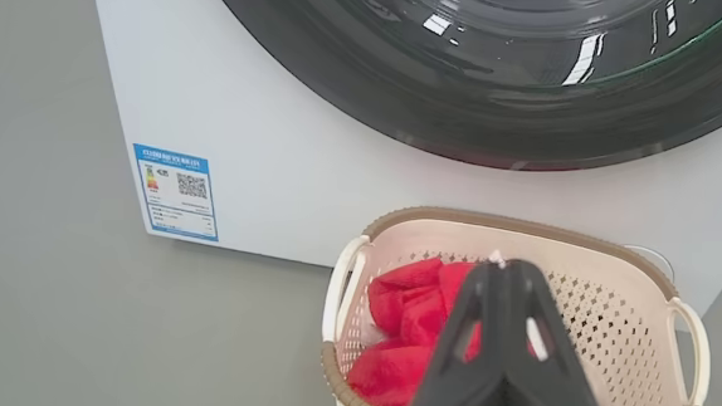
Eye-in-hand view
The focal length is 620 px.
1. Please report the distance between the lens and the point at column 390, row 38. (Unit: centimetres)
46 centimetres
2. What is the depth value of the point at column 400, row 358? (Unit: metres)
0.49 metres
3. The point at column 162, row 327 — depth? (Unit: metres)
0.65 metres
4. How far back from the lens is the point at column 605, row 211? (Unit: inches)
22 inches
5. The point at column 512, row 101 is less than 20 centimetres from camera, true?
no
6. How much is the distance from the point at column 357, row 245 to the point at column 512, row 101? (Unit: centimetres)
18 centimetres
